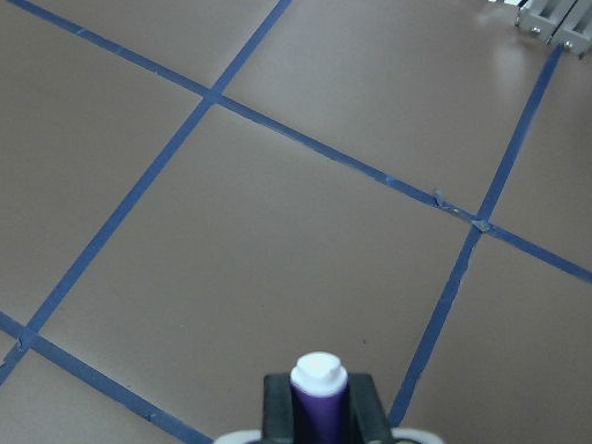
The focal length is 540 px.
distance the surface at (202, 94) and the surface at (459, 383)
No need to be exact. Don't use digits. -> Thirty-one centimetres.
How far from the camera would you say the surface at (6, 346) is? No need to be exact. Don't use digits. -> Thirty-six centimetres.
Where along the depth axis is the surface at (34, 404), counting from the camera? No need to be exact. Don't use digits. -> Thirty-five centimetres.
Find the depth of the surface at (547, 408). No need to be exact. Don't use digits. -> Thirty-seven centimetres.
